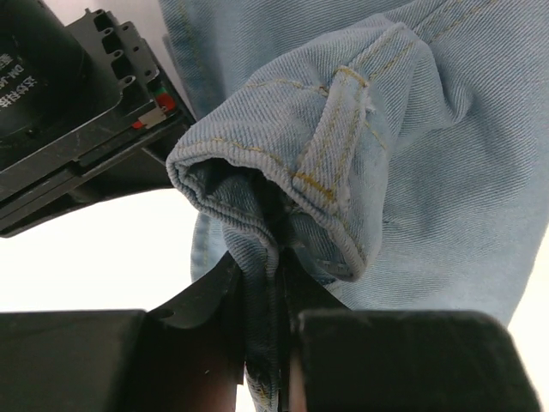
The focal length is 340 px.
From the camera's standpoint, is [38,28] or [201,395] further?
[38,28]

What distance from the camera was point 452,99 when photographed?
0.124 m

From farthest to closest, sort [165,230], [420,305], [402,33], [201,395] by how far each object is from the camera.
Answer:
[165,230], [420,305], [402,33], [201,395]

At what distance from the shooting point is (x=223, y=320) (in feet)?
0.236

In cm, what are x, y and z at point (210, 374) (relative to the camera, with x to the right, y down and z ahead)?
(-1.3, 3.1, 6.3)

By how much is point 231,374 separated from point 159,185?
13.3cm

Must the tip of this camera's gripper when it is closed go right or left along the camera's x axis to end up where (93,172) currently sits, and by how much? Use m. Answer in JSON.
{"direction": "left", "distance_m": 0.076}

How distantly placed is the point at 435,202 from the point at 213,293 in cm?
10.0

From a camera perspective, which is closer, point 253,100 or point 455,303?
point 253,100

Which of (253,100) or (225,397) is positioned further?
(253,100)

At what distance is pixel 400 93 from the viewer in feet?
0.372

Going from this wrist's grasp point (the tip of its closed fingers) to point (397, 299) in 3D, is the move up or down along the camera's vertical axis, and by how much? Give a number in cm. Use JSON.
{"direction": "down", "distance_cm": 2.6}

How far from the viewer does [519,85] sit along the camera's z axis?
0.113 meters

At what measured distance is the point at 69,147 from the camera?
0.130 m

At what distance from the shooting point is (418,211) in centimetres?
14.2

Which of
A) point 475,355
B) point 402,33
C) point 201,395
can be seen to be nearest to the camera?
point 475,355

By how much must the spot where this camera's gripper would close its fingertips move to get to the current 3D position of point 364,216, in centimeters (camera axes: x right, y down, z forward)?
(3.5, -1.4, -3.6)

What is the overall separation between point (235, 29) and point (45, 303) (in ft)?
1.111

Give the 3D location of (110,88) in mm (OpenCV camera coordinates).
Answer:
(-64, -47, 129)

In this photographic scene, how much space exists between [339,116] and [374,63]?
0.073 ft

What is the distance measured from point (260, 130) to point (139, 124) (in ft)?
0.218

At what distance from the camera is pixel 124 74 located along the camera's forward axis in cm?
13.4

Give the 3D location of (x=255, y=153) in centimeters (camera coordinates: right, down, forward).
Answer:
(-0.6, -1.7, 9.7)

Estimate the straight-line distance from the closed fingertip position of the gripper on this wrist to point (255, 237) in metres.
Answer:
0.040

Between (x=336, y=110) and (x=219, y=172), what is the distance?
0.144ft

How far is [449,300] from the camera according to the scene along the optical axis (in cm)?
16.3

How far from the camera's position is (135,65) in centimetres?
13.5
